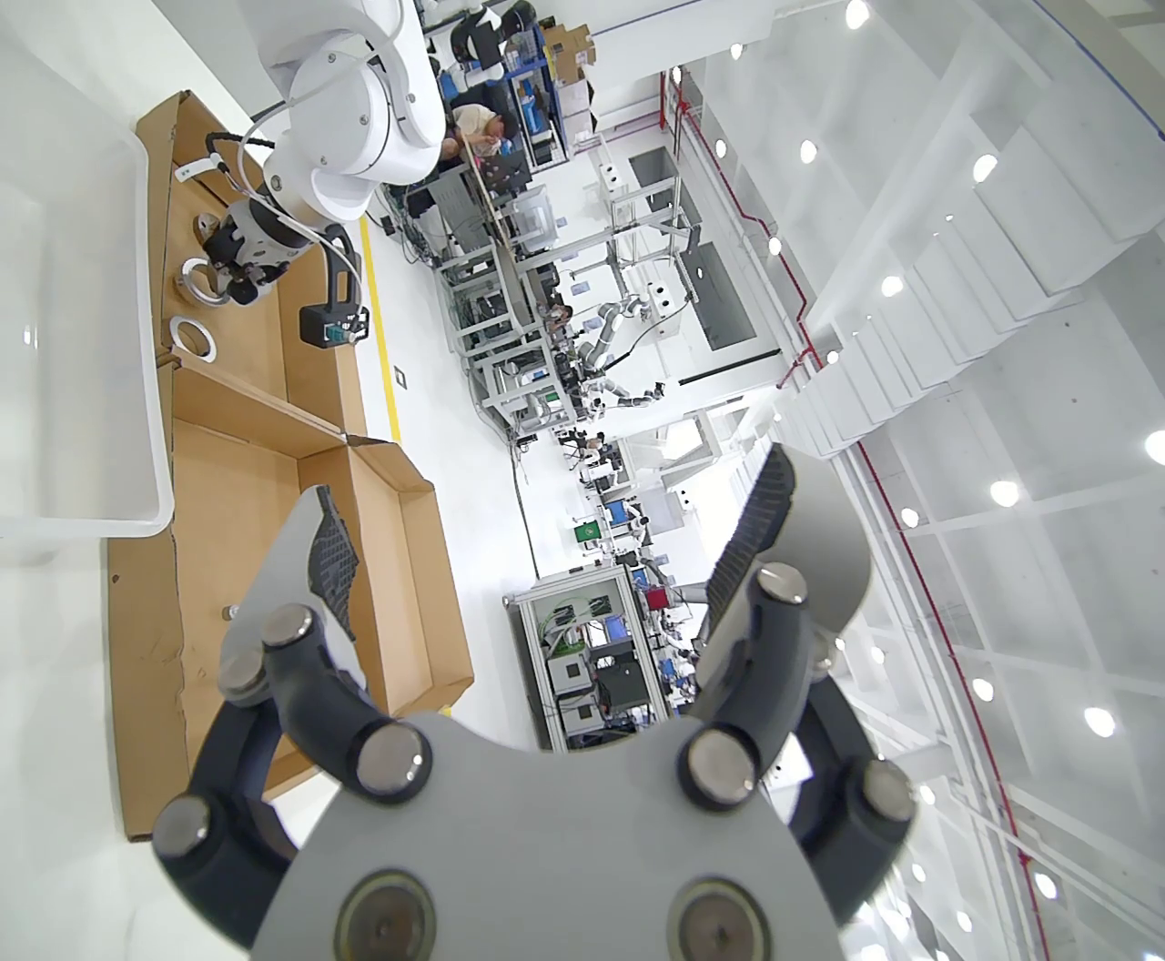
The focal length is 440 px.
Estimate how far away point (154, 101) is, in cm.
43.8
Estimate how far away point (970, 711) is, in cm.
442.2
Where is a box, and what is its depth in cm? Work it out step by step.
Location: (568, 48)
Endpoints: (547, 58), (594, 48)
Span in pixels = √((594 − 547)² + (58 − 48)²) = 48 px
Real span ≈ 40.9 cm
Depth = focal length × real span ÷ span in pixels = 440 × 40.9 ÷ 48 = 374.9 cm
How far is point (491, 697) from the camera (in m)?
2.424
